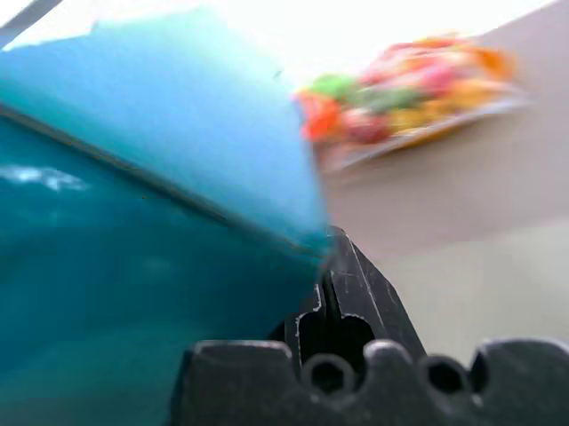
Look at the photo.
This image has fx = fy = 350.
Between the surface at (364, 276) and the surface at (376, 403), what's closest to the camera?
The surface at (376, 403).

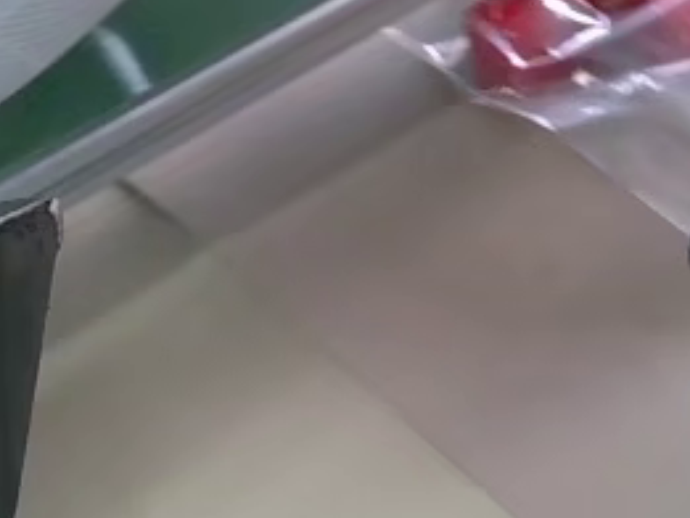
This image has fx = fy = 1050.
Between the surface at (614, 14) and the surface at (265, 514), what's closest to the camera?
The surface at (265, 514).

